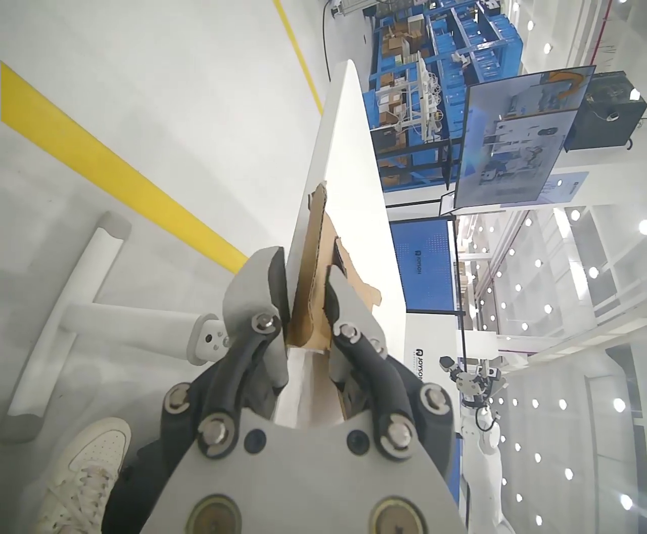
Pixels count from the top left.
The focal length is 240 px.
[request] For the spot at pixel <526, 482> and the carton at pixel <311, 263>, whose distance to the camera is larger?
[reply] spot at pixel <526, 482>
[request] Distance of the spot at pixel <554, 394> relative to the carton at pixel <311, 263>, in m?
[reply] 7.25
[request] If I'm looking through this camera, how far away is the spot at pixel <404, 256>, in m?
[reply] 3.81
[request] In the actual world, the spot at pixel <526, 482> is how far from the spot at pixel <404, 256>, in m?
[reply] 6.04
